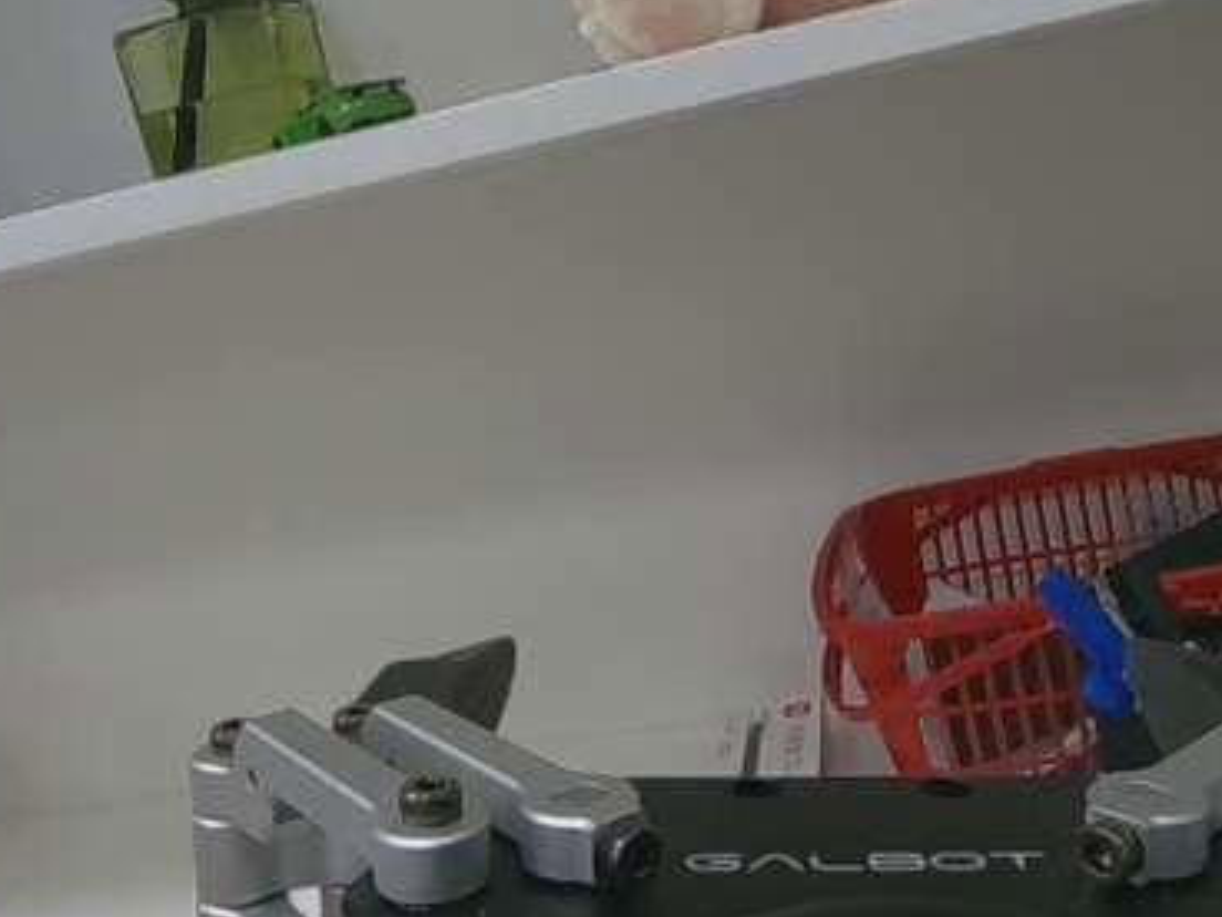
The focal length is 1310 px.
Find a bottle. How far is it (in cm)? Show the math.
Location: (224, 71)
Edge pixels: (124, 79), (320, 30)
Span in the image = √((320 - 124)² + (79 - 30)²) = 202 px
Physical span ≈ 9.8 cm
Distance from the camera = focal length · physical span / span in the image = 1310 · 9.8 / 202 = 63.6 cm
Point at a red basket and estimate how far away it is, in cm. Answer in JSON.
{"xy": [967, 686], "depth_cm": 51.4}
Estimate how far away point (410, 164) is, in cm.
43.9
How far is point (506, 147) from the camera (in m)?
0.43
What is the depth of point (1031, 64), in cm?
62.5
